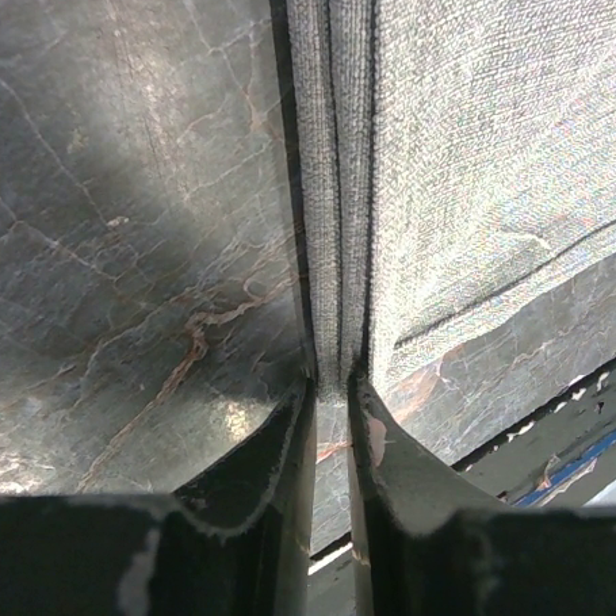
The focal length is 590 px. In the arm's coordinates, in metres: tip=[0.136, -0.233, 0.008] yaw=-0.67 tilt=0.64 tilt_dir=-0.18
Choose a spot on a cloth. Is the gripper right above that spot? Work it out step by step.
Cloth: at (527, 119)
Spot straight below the gripper: (318, 380)
Gap right in the picture ≈ 0.060 m
Gap up in the picture ≈ 0.058 m
Picture right, in the arm's axes = (cos(yaw), sin(yaw)) = (cos(-0.67), sin(-0.67)) = (0.784, -0.621)
Picture up, in the arm's axes = (-sin(yaw), cos(yaw)) = (0.621, 0.784)
Move = gap right × picture right + gap up × picture up = 0.060 × (0.784, -0.621) + 0.058 × (0.621, 0.784) = (0.083, 0.008) m
Goal = tip + move = (0.136, -0.233) + (0.083, 0.008) = (0.219, -0.225) m
Distance to move = √(0.083² + 0.008²) = 0.083 m
Lined up (within 0.02 m)? 0.083 ≥ 0.02, so no
